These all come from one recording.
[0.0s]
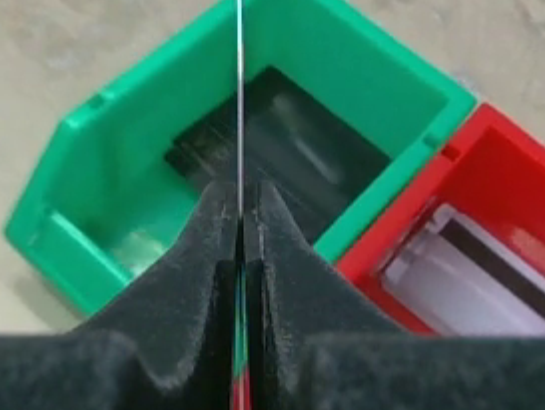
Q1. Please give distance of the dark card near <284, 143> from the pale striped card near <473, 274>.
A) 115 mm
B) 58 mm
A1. A

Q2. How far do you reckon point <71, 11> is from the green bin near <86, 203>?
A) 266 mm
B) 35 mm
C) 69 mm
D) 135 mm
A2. D

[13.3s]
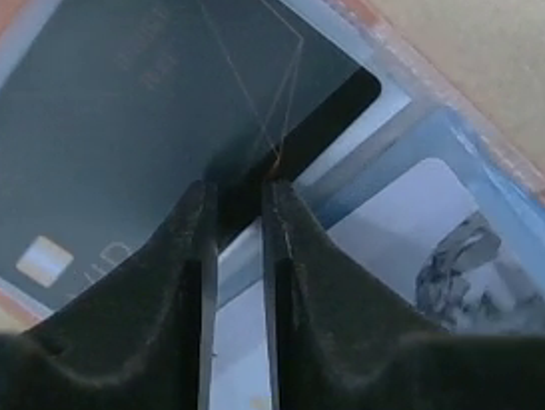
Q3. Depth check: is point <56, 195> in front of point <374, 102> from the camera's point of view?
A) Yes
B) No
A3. B

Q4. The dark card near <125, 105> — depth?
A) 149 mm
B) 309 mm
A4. A

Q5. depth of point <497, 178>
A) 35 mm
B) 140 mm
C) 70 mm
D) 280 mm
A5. B

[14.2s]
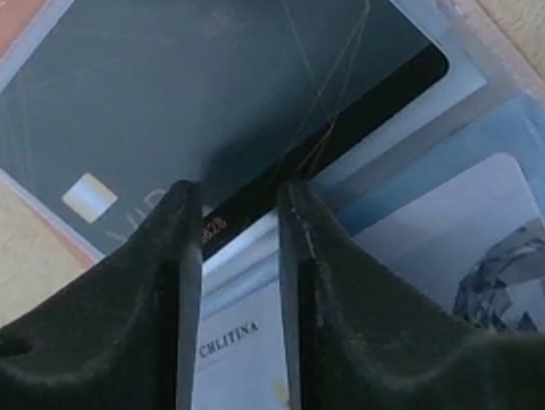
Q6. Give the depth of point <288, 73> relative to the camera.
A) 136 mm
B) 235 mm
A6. A

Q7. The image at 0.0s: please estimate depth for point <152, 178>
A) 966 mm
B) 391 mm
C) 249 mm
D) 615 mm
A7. B

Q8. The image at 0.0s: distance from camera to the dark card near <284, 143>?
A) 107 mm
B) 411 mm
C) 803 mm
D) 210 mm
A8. B

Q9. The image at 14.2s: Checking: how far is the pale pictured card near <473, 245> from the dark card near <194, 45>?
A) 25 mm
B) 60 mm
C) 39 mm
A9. B

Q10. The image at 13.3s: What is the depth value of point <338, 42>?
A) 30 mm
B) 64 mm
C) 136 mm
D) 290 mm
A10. C

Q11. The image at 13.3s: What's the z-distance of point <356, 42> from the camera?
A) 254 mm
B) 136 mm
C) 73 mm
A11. B

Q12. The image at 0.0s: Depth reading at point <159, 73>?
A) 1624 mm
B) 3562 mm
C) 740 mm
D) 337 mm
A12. D

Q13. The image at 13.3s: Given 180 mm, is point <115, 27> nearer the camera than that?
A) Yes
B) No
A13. A

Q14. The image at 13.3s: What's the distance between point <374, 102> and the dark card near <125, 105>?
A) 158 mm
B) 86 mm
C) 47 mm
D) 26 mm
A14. C

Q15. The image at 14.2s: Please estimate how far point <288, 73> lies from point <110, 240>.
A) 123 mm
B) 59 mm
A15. B

